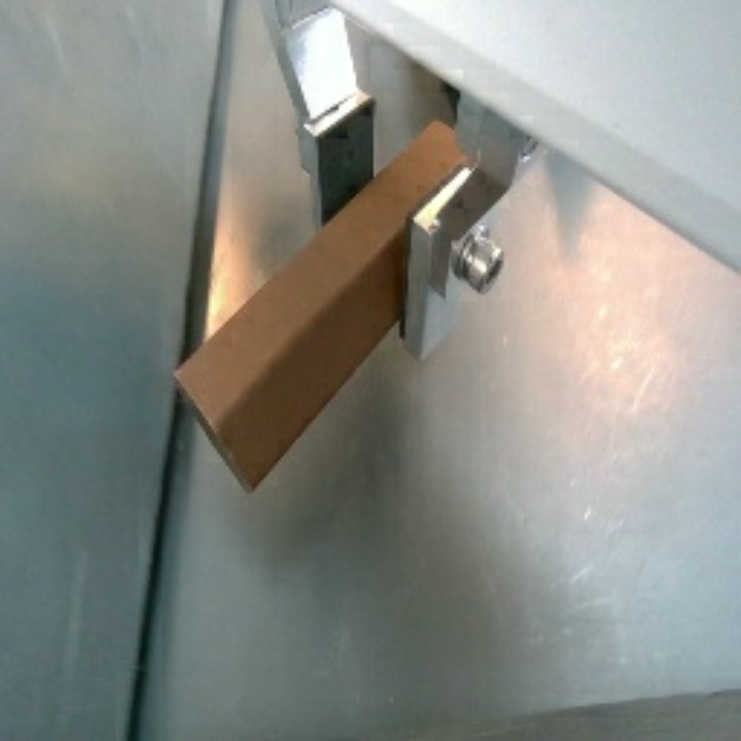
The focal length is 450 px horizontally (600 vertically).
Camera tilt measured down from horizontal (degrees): 55
